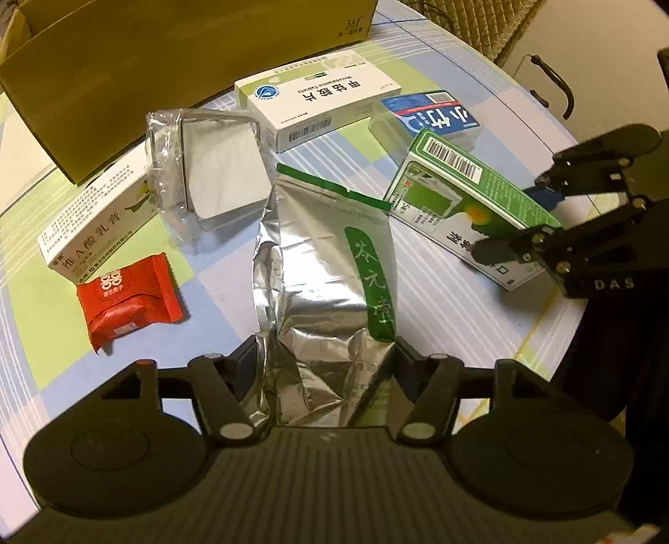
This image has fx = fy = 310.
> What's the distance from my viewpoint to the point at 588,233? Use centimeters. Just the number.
10.9
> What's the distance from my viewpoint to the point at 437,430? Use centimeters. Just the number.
5.9
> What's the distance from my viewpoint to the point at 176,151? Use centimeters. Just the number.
13.7
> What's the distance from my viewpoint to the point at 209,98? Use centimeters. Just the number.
22.3
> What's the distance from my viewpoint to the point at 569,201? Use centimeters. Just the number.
24.9
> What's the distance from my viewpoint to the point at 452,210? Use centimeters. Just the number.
17.0
